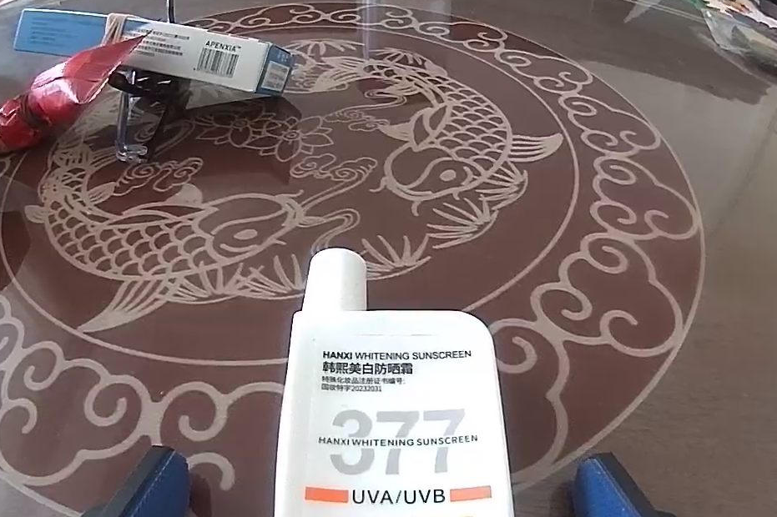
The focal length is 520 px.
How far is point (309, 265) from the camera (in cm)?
15.8
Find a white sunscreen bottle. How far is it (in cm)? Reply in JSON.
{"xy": [396, 494], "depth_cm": 9.6}
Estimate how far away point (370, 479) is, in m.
0.099
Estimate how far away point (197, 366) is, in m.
0.136
